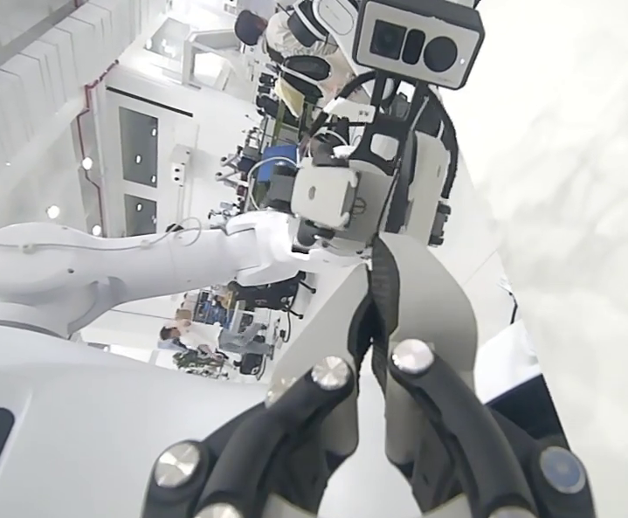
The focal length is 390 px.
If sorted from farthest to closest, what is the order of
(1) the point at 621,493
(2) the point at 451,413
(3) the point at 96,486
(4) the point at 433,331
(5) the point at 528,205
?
(3) the point at 96,486
(5) the point at 528,205
(1) the point at 621,493
(4) the point at 433,331
(2) the point at 451,413

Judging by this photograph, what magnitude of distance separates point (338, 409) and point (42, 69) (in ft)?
16.079

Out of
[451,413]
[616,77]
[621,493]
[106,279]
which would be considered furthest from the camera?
[106,279]

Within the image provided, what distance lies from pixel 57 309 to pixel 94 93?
5.093 meters

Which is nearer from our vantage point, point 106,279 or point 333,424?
point 333,424

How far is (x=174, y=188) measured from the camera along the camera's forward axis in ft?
17.663

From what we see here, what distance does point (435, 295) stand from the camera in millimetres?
95

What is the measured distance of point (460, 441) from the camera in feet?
0.208

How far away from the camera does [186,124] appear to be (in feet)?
16.671

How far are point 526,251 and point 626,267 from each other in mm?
102

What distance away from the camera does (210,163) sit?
5199 millimetres

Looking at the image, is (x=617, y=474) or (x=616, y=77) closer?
(x=617, y=474)

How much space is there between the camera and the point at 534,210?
1.006 feet

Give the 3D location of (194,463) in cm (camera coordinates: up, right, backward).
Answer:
(-3.6, -2.0, -7.5)

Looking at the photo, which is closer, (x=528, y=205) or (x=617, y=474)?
(x=617, y=474)

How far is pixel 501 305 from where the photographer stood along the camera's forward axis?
146.7cm

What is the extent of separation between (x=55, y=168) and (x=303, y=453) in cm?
539.2

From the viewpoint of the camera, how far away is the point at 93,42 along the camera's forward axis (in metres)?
4.490

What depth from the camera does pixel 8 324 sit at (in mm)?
497

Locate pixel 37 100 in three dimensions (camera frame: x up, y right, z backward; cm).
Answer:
(140.7, -234.6, -411.4)

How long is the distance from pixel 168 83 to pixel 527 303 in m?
5.459

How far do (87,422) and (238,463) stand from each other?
38.7 cm

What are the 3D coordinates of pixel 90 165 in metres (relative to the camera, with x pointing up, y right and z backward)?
(1.076, -2.461, -5.212)
